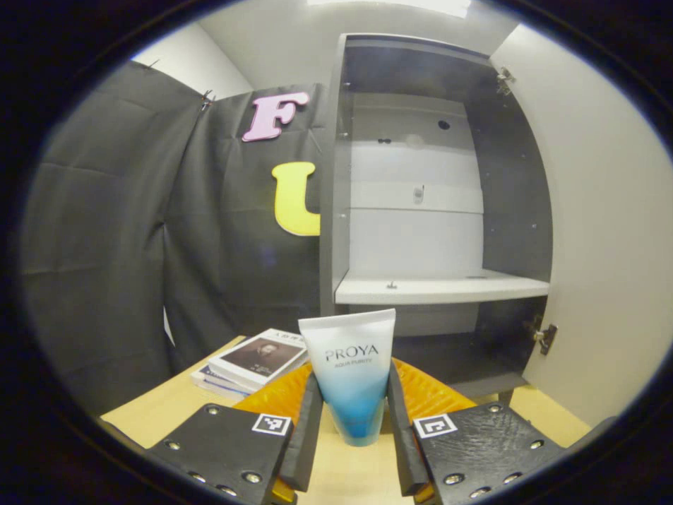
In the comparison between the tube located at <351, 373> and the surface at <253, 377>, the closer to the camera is the tube located at <351, 373>.
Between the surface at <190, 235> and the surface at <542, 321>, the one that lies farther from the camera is the surface at <190, 235>.
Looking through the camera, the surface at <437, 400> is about eight centimetres away.
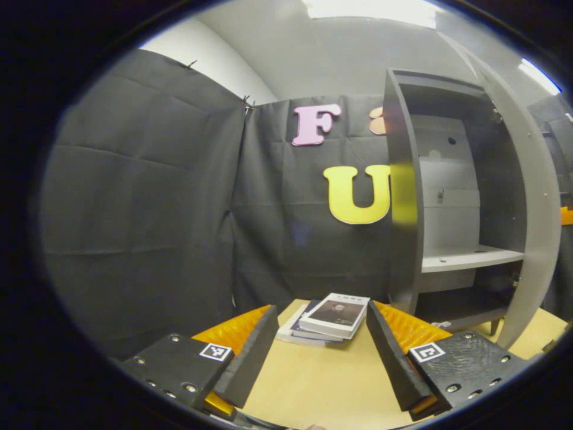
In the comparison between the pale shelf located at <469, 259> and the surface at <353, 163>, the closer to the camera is the pale shelf located at <469, 259>.
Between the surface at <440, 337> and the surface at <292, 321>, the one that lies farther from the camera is the surface at <292, 321>.
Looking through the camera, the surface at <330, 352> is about forty-four centimetres away.
